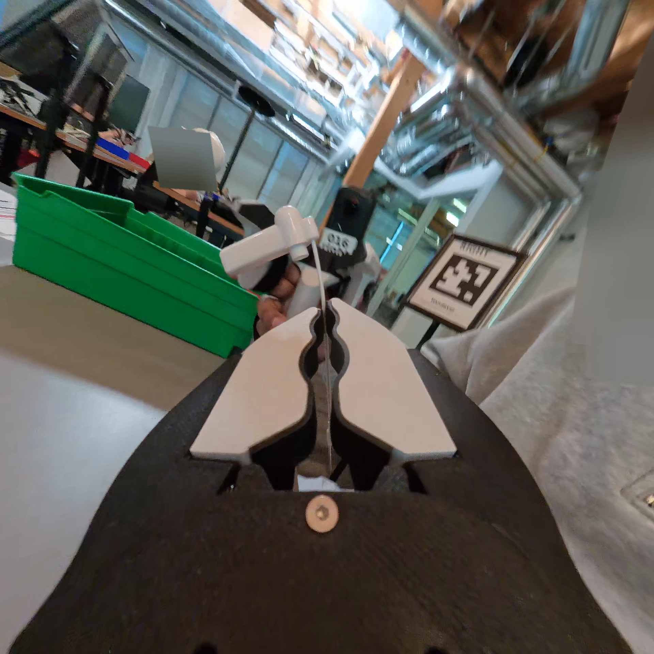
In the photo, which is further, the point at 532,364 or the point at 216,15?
the point at 216,15

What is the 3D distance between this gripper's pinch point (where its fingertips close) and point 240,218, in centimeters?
9.5

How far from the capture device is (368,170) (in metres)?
2.74

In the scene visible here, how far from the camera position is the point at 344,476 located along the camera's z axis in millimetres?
365

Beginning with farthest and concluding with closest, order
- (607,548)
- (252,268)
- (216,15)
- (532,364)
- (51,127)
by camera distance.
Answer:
(216,15)
(51,127)
(532,364)
(607,548)
(252,268)

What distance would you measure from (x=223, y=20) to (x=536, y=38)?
11.665ft

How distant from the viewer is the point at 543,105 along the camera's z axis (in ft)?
6.82

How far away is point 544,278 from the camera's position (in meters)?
2.57

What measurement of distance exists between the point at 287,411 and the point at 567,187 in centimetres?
341.2

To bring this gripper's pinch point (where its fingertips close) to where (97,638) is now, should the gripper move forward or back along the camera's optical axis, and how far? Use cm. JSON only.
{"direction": "back", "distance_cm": 10.7}

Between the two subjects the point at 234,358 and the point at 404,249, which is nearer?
the point at 234,358

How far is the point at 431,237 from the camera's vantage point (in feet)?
16.30

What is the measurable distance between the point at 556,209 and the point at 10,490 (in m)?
3.67

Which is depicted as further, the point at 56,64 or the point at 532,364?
the point at 56,64

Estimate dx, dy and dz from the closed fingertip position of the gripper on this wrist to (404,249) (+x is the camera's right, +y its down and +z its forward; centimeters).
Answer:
(112.6, -112.5, 385.5)

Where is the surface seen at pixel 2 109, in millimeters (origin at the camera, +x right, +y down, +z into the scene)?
(-1951, -1309, 1652)

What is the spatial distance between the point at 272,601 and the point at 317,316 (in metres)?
0.09

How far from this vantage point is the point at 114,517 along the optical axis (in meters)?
0.05

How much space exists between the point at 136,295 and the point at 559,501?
1.549 ft

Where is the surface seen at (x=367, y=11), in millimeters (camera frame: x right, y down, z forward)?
(302, -2336, 2033)

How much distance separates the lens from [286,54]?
367.3cm

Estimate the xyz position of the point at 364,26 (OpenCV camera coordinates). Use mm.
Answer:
(295, -2356, 2153)

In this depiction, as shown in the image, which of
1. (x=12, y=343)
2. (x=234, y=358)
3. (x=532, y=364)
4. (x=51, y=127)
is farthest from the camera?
(x=51, y=127)

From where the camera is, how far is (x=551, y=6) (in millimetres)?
2091

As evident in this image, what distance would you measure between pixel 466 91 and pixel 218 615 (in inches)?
113.48

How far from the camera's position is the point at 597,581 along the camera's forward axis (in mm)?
186

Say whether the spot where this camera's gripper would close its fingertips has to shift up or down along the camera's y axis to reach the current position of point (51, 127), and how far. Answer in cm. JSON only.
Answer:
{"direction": "up", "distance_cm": 60.1}
